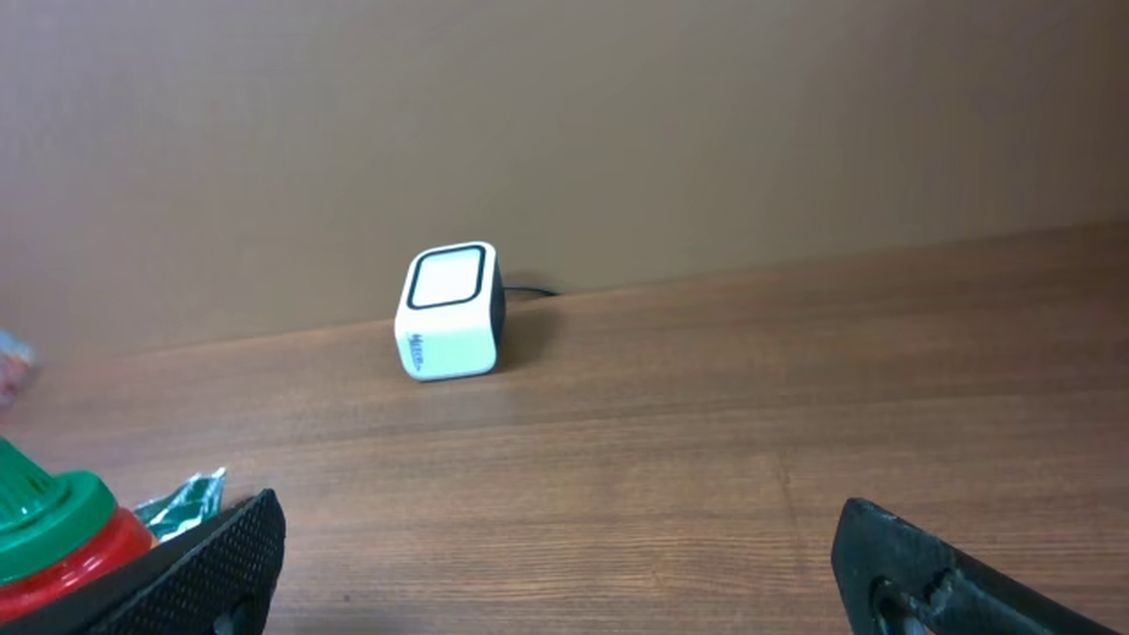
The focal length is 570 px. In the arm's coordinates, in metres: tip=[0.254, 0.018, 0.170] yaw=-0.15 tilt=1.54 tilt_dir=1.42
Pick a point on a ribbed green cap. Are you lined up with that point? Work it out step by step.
Ribbed green cap: pixel (57, 508)
Where the gripper would land if lowered straight down: below the image
Gap right in the image ≈ -0.244 m
Gap up in the image ≈ 0.119 m
Image right, in the arm's axes = (cos(yaw), sin(yaw)) = (cos(-0.15), sin(-0.15)) = (0.989, -0.149)
Image up, in the arm's axes = (-sin(yaw), cos(yaw)) = (0.149, 0.989)
Move = gap right × image right + gap up × image up = -0.244 × (0.989, -0.149) + 0.119 × (0.149, 0.989) = (-0.224, 0.154) m
Target = tip + move = (0.254, 0.018) + (-0.224, 0.154) = (0.030, 0.172) m
Length of the move = √((-0.224)² + 0.154²) = 0.272 m
Lined up (within 0.02 m)? 0.272 ≥ 0.02, so no
